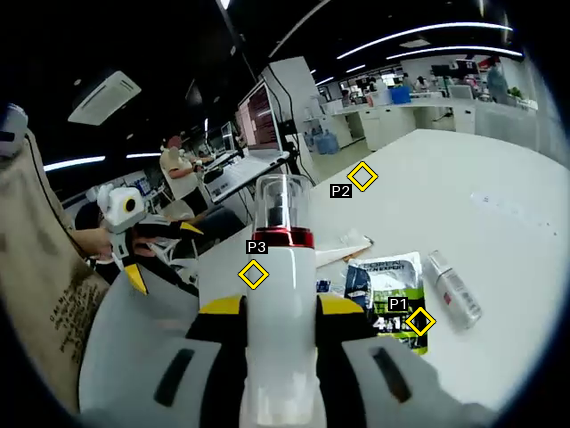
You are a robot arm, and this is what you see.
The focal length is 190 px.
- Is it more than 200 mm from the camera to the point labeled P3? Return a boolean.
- False
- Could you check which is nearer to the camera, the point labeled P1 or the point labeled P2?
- The point labeled P1
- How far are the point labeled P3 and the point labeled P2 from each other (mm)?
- 520 mm
